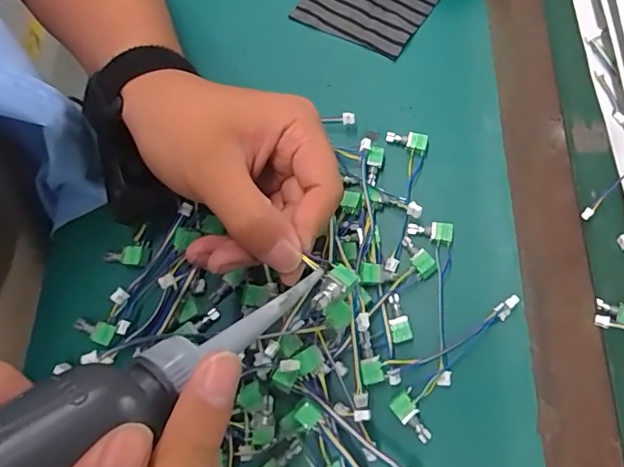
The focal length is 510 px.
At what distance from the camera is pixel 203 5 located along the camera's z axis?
418 mm

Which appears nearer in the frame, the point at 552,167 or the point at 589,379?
the point at 589,379

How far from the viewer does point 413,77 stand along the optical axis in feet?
1.162

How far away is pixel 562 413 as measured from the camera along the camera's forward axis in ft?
0.926

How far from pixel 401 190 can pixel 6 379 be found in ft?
0.759

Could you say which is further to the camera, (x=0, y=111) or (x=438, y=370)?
(x=438, y=370)

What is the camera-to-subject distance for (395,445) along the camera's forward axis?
0.298 m

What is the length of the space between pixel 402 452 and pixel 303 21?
305 mm

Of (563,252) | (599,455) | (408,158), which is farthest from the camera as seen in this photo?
(408,158)

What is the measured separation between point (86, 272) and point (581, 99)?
14.28 inches

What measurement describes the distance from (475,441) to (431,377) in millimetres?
41

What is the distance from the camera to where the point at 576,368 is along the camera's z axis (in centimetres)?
28.7

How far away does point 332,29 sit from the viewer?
0.377m

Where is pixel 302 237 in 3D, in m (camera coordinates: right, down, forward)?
(-0.003, 0.001, 0.248)

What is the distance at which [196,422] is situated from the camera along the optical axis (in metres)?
0.163

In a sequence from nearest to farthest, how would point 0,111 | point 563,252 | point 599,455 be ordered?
point 0,111, point 599,455, point 563,252

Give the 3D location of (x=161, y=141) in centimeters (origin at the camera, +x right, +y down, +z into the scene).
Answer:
(-6.9, -4.6, 25.4)

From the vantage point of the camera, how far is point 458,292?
1.005ft

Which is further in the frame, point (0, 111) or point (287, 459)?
point (287, 459)

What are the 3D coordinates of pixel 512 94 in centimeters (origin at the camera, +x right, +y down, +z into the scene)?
(14.4, -9.9, 33.7)

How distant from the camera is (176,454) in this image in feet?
0.528

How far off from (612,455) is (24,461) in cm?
27.4

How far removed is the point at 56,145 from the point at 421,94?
0.737ft
